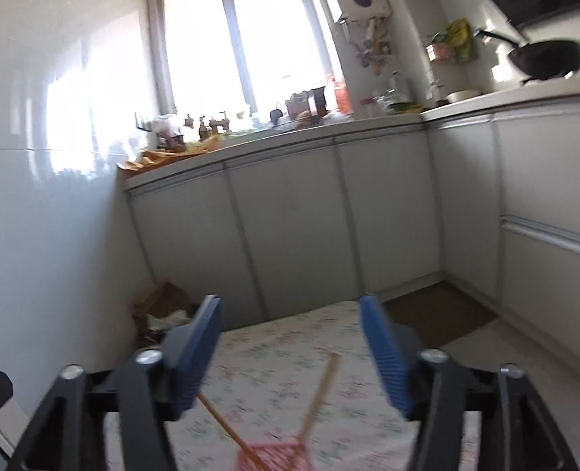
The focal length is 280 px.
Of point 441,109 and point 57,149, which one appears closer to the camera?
point 57,149

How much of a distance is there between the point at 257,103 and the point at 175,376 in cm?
167.6

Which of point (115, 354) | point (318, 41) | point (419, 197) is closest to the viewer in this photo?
point (115, 354)

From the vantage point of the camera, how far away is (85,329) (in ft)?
1.788

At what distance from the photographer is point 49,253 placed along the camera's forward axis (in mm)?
477

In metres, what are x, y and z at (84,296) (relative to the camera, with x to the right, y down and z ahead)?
(-0.527, 0.159, 0.579)

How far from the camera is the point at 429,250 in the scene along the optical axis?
1.114 metres

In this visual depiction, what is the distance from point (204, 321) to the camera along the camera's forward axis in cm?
10.3

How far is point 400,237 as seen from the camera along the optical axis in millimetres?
1082

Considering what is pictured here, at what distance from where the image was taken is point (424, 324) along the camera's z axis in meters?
0.952

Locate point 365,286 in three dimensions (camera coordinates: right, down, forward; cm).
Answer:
(30.5, 20.9, 111.6)

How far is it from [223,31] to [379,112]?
1089 millimetres

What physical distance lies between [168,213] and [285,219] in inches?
16.94

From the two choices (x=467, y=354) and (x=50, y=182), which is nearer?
(x=50, y=182)

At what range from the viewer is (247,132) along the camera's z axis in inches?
58.37

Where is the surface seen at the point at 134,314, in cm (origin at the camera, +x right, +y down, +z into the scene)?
(-50.1, 25.8, 79.4)

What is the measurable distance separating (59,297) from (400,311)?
3.811 feet

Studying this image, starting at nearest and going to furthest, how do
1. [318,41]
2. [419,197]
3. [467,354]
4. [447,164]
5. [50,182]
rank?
[50,182]
[467,354]
[447,164]
[419,197]
[318,41]

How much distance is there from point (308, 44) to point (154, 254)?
1.481m

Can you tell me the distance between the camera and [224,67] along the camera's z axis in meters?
1.468

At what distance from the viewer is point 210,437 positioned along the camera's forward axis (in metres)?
0.354

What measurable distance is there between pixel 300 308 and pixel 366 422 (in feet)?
2.517
